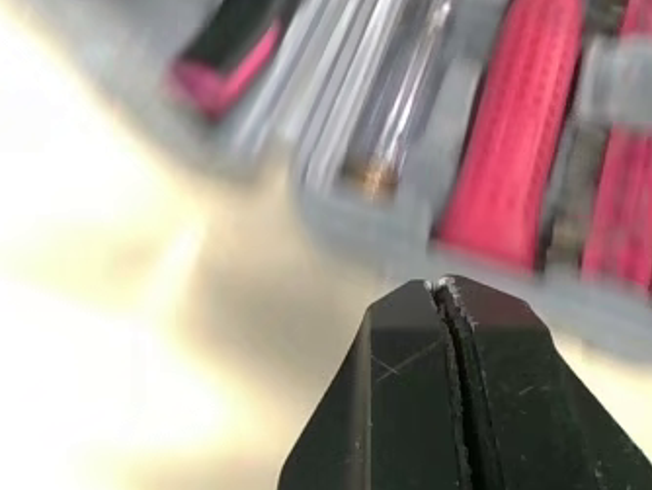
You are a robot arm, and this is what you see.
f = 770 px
What distance is pixel (479, 375) from the camera at? Round it.
3 in

In three-dimensional space, how far apart are pixel (369, 32) and pixel (77, 12)? Round it.
3 in

How far into the scene is pixel (362, 184), counting from the camera? Round it.
7 in

Give the 3D distance separating pixel (479, 375) and pixel (362, 184). Round it.
5 in

how far away is pixel (77, 12) from the camera in this shot
Round it.
8 in

I want to know how far pixel (369, 32) is from the camera. Round it.
8 in

